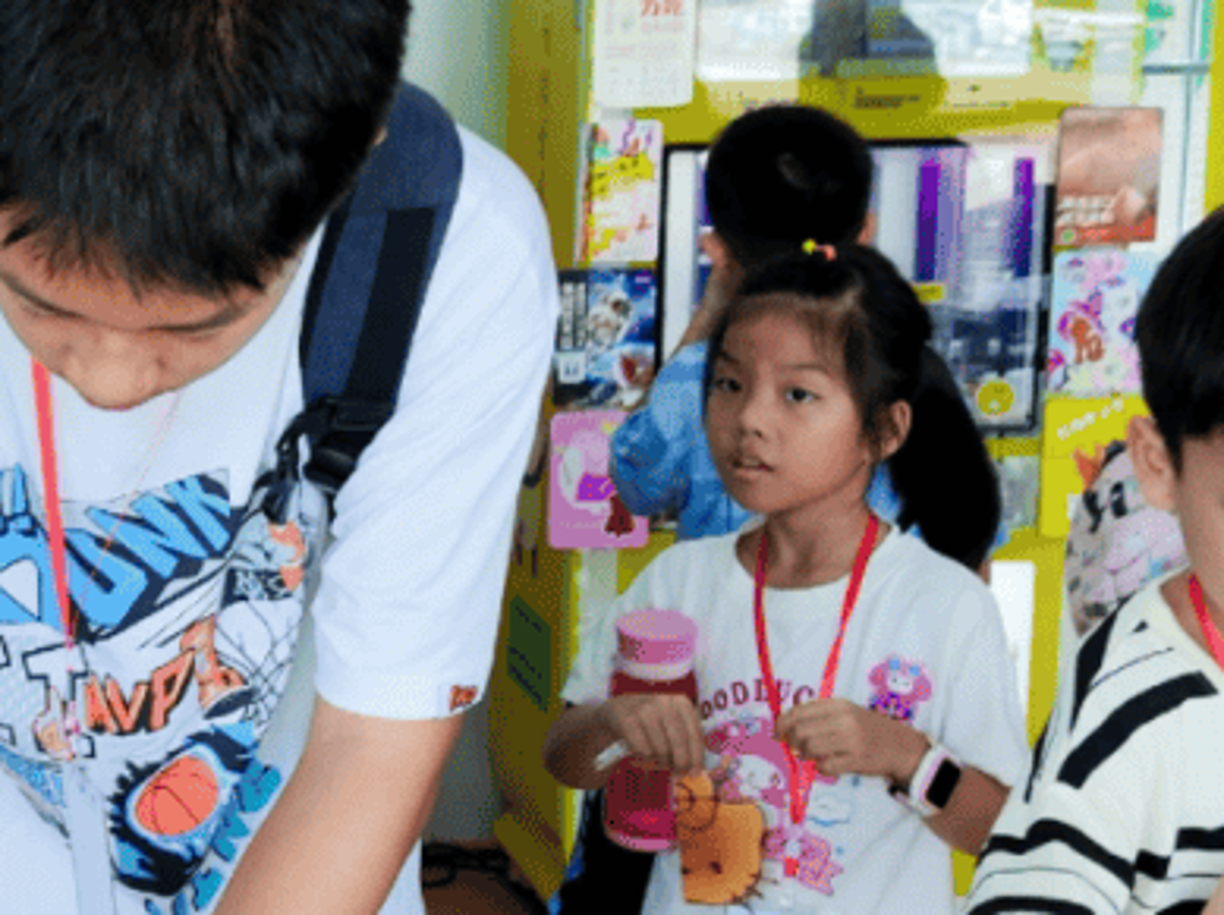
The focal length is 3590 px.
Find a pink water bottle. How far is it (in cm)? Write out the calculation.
Pixel: (649, 671)
Edge pixels: (637, 847), (662, 611)
Span in the image = sqrt((662 - 637)**2 + (847 - 611)**2) = 237 px
Real span ~ 18.2 cm
Distance from the camera = focal length * real span / span in the image = 3590 * 18.2 / 237 = 275.7 cm
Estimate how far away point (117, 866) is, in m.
1.905
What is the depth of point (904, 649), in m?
2.778
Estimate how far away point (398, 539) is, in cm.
176.3
